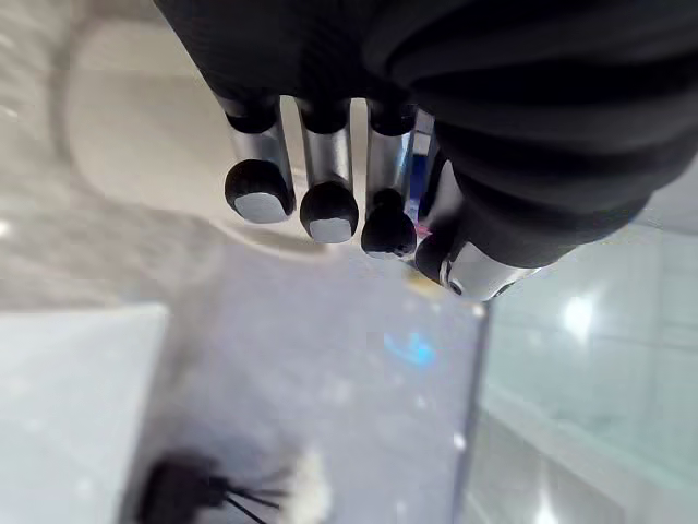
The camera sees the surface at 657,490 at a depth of 335 mm.
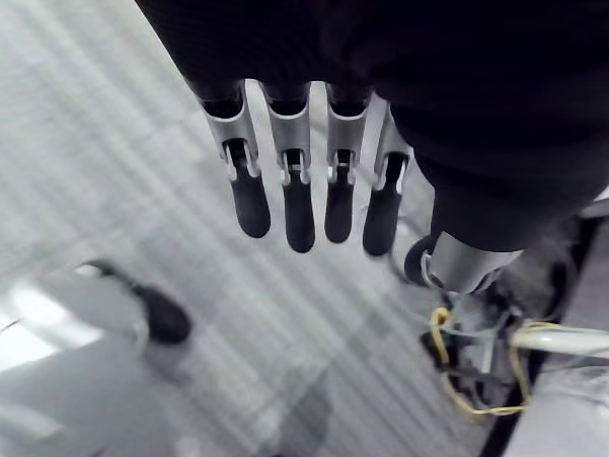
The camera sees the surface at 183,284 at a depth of 559 mm.
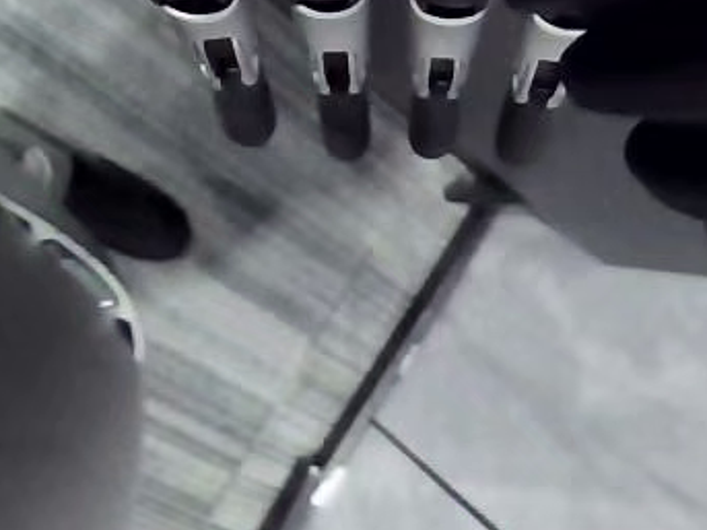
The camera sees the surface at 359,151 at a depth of 187 mm.
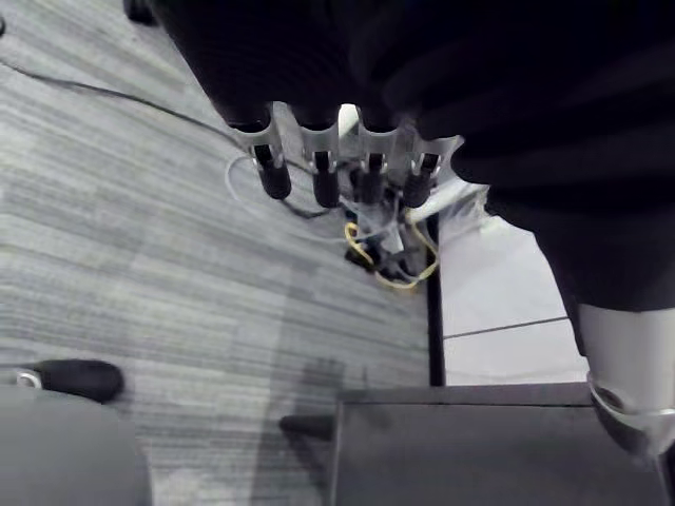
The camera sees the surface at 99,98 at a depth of 618 mm.
